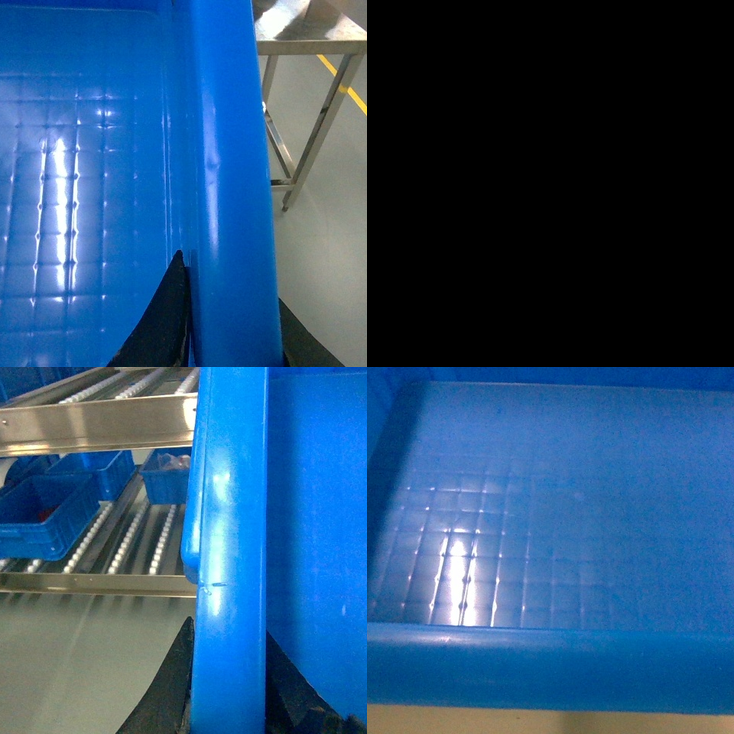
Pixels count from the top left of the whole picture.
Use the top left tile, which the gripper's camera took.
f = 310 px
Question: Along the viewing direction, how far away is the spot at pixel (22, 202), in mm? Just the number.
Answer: 218

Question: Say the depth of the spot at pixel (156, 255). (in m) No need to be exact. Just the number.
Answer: 0.21

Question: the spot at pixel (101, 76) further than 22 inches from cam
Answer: No

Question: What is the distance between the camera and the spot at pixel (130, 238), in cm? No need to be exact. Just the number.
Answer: 22

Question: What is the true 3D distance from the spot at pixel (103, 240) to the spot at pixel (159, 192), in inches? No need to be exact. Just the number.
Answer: 2

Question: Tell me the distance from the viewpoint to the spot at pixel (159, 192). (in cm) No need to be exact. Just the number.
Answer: 23

